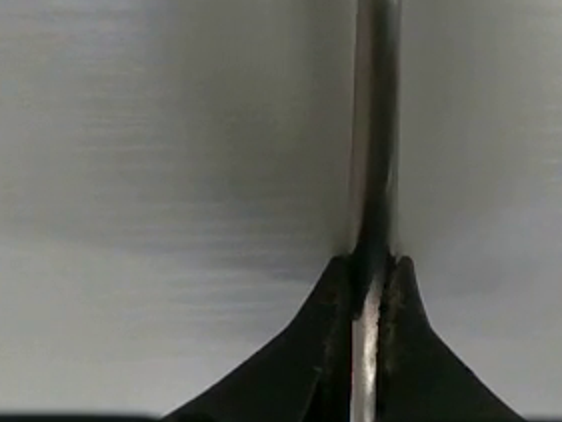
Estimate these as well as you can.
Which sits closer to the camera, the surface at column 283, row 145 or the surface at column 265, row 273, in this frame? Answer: the surface at column 283, row 145
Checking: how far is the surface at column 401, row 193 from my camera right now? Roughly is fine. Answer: 138 mm
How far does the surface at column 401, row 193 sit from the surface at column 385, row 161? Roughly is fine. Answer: 11 mm
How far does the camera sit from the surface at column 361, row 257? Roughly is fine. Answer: 145 mm
